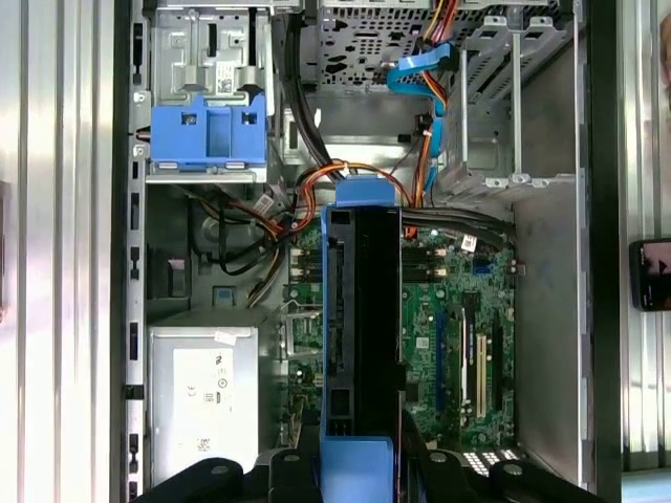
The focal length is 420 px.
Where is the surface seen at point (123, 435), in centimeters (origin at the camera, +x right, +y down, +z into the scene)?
(-14.9, 12.6, 28.8)

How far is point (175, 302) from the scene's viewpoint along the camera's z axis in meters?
0.319

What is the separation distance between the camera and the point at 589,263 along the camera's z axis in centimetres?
29.6

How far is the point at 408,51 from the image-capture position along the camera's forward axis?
380 millimetres

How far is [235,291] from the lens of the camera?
0.450 m

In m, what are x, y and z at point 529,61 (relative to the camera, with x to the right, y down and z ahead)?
(0.170, -0.170, 0.359)

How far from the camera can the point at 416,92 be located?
349mm

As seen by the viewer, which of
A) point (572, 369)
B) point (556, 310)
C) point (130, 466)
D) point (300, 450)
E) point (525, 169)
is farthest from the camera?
point (525, 169)

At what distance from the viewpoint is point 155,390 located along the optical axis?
11.71 inches

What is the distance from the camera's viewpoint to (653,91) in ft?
1.557

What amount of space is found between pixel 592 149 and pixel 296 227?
0.257 meters

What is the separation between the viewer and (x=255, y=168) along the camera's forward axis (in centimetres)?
30.0

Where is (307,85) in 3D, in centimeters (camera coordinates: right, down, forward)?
(-3.1, -18.6, 45.1)

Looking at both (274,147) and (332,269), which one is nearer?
(332,269)

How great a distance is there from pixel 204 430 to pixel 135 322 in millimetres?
92

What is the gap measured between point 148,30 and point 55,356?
25.6cm

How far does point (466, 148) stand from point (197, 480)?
0.291 metres

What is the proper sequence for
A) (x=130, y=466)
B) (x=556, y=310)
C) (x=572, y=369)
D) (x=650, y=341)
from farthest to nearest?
1. (x=650, y=341)
2. (x=556, y=310)
3. (x=572, y=369)
4. (x=130, y=466)

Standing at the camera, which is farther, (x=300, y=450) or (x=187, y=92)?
(x=187, y=92)

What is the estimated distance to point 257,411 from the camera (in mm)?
302

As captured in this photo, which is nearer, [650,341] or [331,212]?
[331,212]

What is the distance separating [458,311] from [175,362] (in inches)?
9.85

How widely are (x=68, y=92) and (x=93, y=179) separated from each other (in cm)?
10.3
